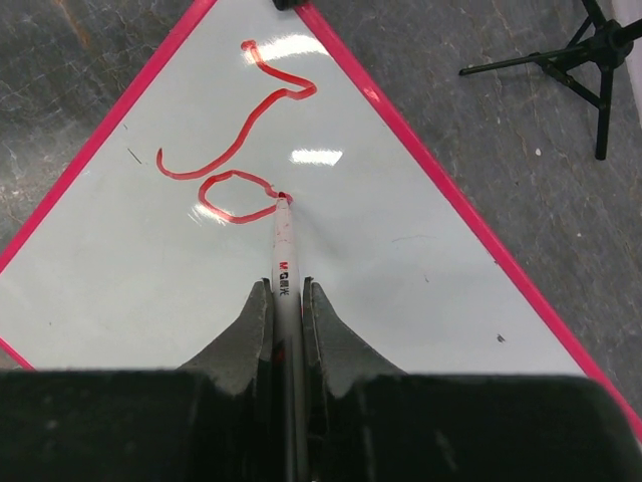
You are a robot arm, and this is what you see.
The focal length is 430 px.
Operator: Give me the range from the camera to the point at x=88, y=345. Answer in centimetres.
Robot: 25.1 cm
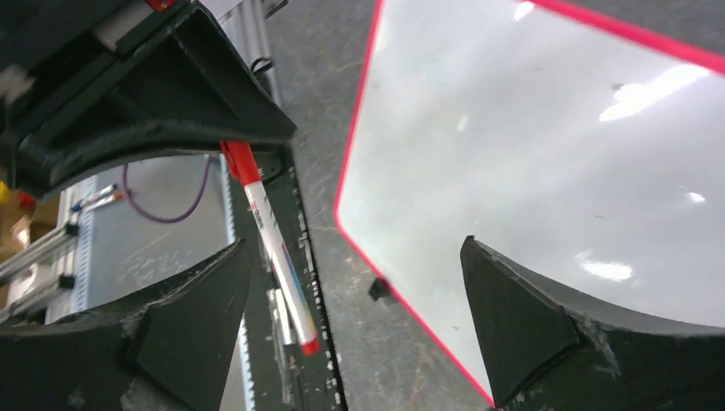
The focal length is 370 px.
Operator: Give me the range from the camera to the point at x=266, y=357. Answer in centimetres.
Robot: 44.9 cm
